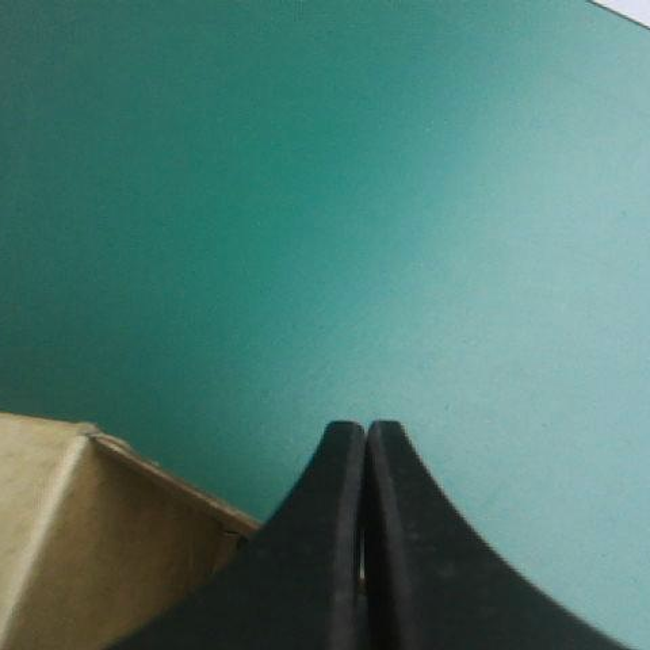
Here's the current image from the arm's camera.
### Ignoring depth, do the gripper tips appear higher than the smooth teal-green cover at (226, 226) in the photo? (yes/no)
no

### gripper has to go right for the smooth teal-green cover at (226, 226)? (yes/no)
no

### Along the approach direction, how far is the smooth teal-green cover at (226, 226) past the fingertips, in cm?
24.0

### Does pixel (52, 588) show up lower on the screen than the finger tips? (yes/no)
yes

